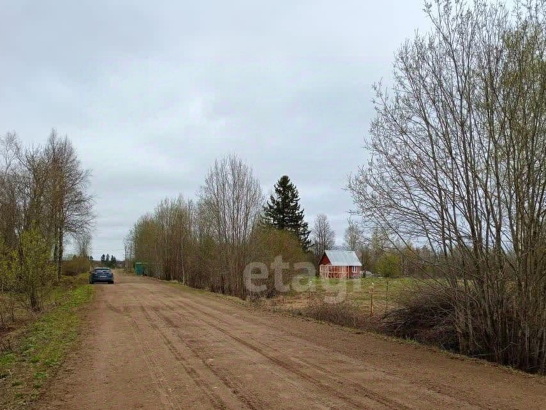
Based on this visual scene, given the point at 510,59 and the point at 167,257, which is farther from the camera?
the point at 167,257

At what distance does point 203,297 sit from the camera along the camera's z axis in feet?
74.8

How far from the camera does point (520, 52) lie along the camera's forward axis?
27.1ft

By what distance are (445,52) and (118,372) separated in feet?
28.4

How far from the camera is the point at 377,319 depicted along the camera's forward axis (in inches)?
537

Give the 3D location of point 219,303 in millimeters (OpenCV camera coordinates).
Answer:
(-2290, 4252, 19853)

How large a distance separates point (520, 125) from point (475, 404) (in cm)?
537

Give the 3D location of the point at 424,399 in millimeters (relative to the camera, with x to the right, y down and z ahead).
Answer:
(1891, 2425, 5538)

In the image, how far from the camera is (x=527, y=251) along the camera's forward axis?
8.19 m

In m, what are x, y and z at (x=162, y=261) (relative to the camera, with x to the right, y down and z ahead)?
(-11.38, 5.85, 47.71)

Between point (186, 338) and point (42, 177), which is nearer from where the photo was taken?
point (186, 338)

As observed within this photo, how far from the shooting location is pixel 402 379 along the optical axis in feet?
21.6

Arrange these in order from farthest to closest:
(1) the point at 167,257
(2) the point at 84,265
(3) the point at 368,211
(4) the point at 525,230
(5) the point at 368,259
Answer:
(2) the point at 84,265 → (1) the point at 167,257 → (5) the point at 368,259 → (3) the point at 368,211 → (4) the point at 525,230

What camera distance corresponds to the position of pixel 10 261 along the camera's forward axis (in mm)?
14020

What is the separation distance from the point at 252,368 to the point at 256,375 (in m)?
0.48

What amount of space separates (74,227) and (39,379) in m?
30.4

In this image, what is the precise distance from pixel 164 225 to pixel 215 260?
796 inches

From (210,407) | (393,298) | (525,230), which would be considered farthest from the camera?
(393,298)

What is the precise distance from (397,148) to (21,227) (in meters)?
21.5

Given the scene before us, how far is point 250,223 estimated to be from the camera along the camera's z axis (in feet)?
82.5

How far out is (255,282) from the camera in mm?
26124

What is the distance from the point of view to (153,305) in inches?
720

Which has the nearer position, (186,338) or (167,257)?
(186,338)
